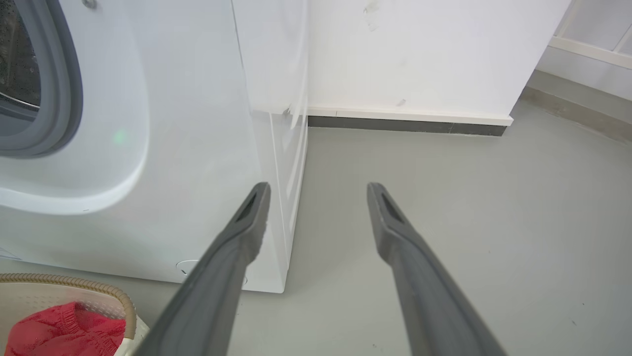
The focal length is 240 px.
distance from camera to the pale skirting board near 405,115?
80.4 centimeters

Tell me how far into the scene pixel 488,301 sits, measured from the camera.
45.2 centimeters

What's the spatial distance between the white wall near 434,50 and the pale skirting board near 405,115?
20.5 centimeters

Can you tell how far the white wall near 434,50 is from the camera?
67.9 centimeters

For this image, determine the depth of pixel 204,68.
16.1 centimeters

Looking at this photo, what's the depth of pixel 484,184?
67.9 centimeters

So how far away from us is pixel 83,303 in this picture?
34.7 centimeters

